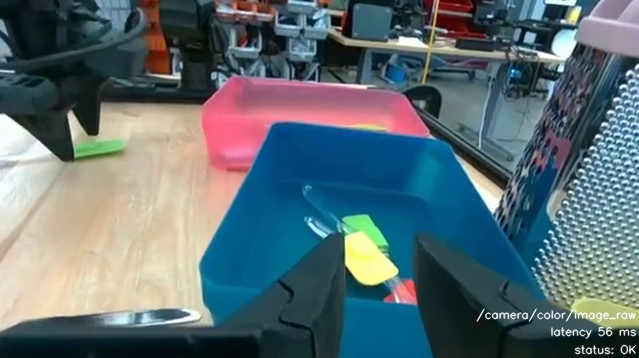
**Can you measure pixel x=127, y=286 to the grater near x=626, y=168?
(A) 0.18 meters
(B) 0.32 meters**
(B) 0.32 meters

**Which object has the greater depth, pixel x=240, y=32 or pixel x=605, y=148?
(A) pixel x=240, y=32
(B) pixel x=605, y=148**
(A) pixel x=240, y=32

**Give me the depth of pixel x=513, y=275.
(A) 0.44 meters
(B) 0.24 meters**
(B) 0.24 meters

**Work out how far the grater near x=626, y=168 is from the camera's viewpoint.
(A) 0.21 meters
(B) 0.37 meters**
(A) 0.21 meters

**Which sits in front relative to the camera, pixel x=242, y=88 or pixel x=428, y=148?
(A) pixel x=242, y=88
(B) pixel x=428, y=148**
(B) pixel x=428, y=148

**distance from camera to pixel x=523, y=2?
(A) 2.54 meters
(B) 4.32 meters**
(B) 4.32 meters

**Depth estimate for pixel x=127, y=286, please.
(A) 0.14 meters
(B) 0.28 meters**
(B) 0.28 meters

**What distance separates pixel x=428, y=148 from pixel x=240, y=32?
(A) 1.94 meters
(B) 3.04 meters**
(A) 1.94 meters

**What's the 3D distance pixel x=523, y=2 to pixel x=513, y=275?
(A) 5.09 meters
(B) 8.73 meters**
(A) 5.09 meters

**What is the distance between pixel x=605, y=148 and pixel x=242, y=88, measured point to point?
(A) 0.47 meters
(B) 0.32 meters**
(A) 0.47 meters

